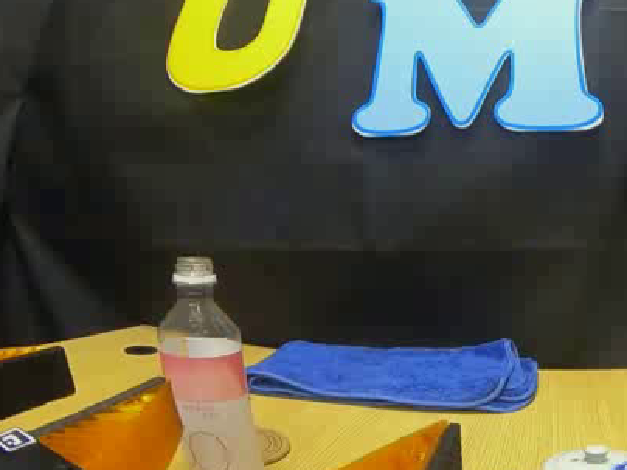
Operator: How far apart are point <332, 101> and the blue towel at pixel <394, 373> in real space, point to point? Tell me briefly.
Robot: Approximately 43.2 cm.
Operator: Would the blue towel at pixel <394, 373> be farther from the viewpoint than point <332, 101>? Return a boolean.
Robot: False
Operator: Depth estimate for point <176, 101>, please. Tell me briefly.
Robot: Roughly 78.7 cm.
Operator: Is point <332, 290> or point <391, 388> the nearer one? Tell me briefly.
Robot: Point <391, 388> is closer.
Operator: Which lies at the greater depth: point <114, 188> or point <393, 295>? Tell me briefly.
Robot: Point <114, 188> is deeper.
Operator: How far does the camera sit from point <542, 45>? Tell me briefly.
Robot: It's 59.3 cm away.
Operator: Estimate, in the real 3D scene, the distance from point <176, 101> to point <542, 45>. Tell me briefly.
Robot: 58.7 cm
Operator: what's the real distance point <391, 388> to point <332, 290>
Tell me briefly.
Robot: Straight line: 21.4 cm.
